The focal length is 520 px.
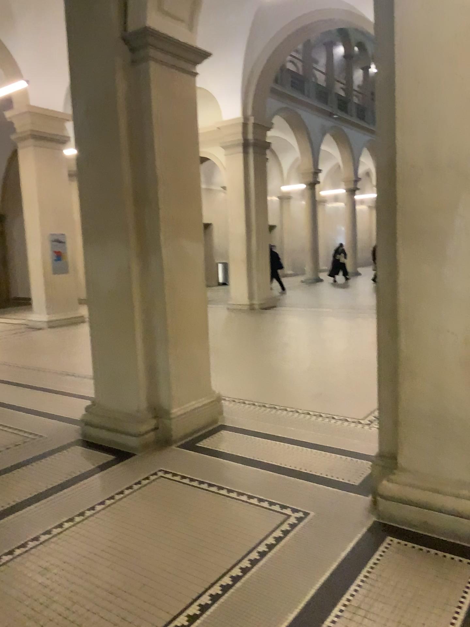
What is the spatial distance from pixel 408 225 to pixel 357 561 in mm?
1759

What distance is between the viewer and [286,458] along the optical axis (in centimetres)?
389

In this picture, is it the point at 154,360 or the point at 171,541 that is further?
the point at 154,360

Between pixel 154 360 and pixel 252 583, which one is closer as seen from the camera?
pixel 252 583

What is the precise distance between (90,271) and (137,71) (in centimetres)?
163

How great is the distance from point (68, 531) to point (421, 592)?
1.88 meters

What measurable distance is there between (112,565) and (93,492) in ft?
2.83

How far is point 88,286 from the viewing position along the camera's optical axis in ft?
14.5

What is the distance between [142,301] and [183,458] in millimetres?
1262

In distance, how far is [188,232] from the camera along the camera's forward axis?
14.1 feet

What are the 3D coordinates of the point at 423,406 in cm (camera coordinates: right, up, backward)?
(104, -55, -286)

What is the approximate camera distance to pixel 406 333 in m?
2.92

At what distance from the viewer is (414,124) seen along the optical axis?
9.06 ft

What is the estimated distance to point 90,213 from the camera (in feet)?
14.1

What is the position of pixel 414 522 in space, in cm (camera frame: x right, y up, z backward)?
(99, -118, -286)

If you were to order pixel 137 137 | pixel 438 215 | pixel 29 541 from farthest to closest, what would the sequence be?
pixel 137 137 > pixel 29 541 > pixel 438 215

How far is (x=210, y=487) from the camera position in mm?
3430

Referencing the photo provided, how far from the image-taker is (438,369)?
2736mm

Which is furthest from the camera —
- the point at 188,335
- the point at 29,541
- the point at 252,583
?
the point at 188,335

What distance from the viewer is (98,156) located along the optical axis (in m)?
4.20

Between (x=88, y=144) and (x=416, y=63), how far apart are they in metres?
2.58

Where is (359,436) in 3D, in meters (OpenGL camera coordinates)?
(1.02, -1.05, -4.24)

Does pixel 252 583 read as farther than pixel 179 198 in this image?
No
